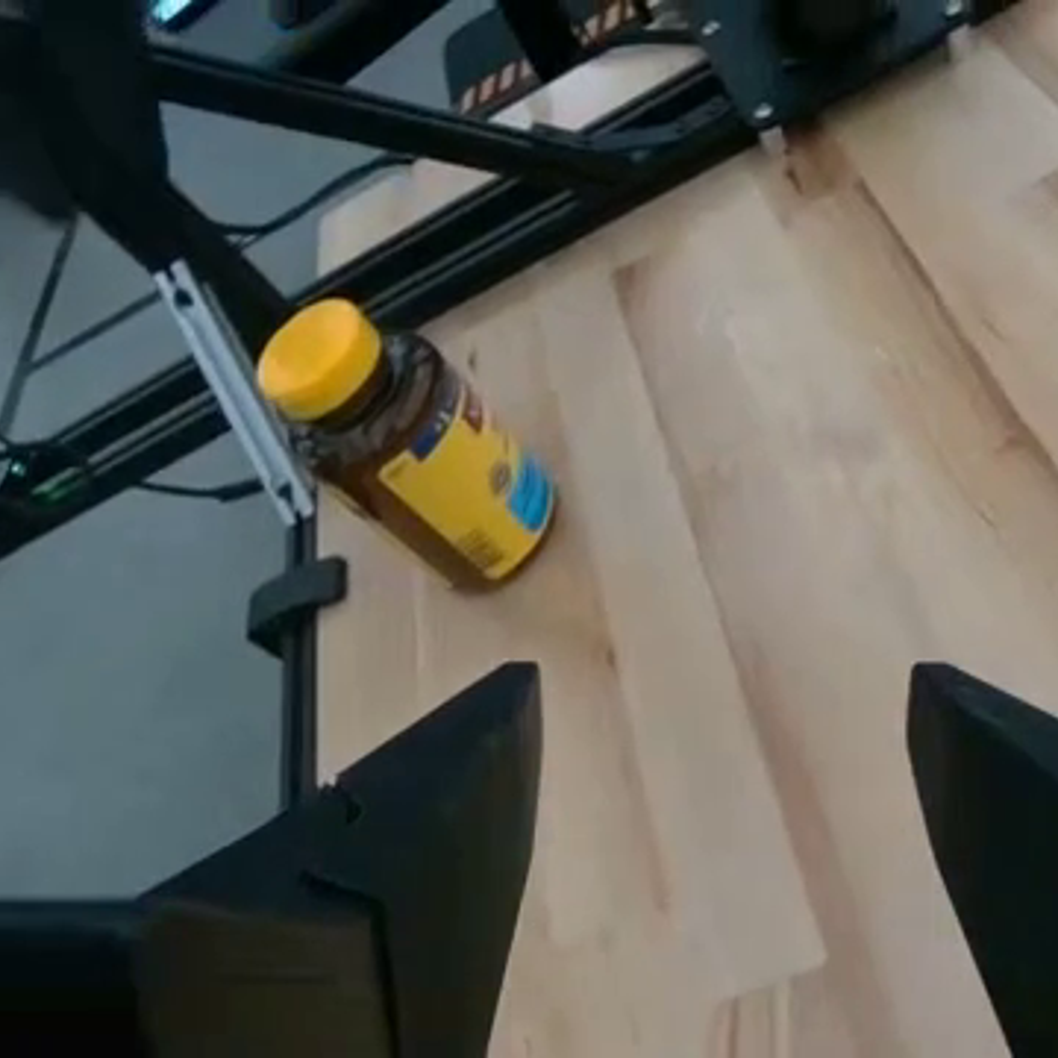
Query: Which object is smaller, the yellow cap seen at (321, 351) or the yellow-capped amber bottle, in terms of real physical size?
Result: the yellow cap
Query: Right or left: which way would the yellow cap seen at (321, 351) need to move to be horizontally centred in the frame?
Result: right
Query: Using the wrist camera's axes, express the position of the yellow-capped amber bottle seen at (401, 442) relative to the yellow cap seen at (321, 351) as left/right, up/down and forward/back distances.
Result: right: 2.6 cm; down: 3.2 cm; forward: 1.3 cm
